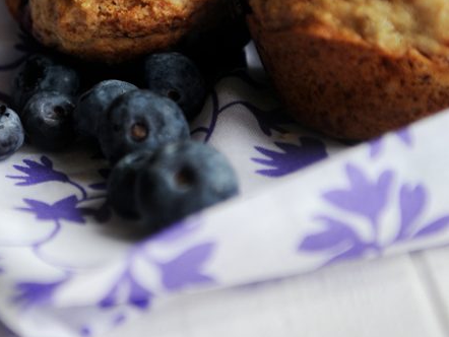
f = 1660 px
<question>distance camera pixel (0, 41)
Measure in centimeters.</question>
<answer>37.8</answer>
<question>Checking: how far is the fresh blueberry @ (182, 183) from my camera right now in centimeters?</question>
<answer>31.1</answer>
<question>How far from pixel (282, 115) is the fresh blueberry @ (182, 183) in centimeters?</question>
<answer>4.3</answer>
<question>From the viewpoint of this shot, is pixel (373, 97) under 82 centimetres away?</question>
<answer>Yes</answer>
<question>I want to know how far pixel (282, 115) is from the camera. Measure in centimeters.</question>
<answer>34.6</answer>
